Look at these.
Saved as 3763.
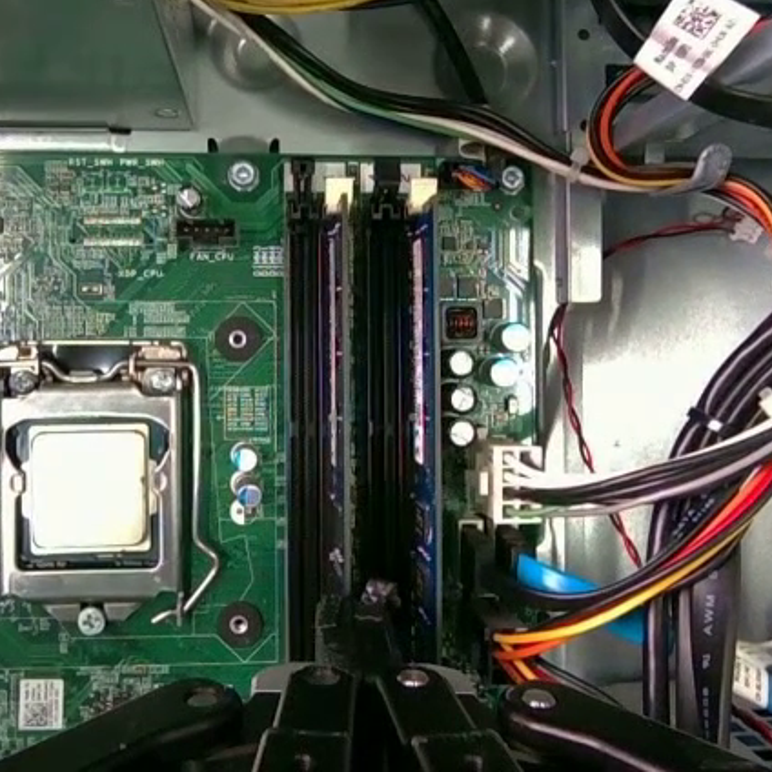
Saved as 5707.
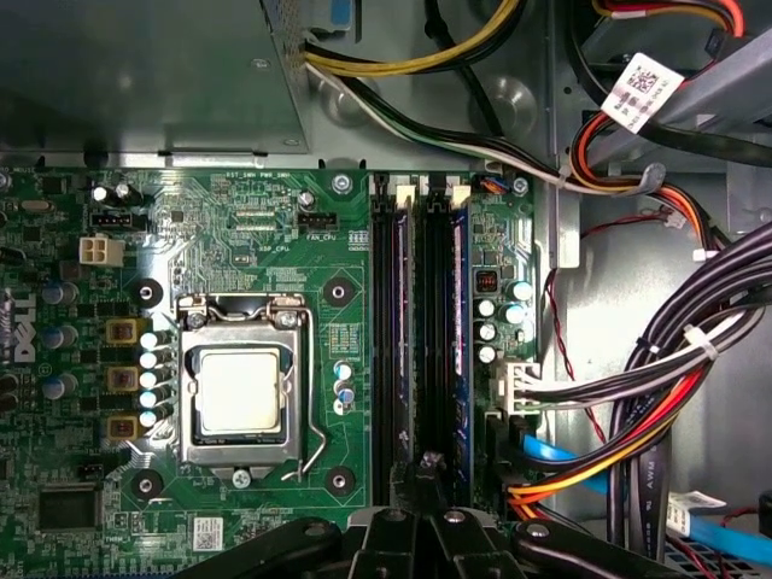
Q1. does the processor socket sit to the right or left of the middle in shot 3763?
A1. left

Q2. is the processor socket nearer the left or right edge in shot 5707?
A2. left

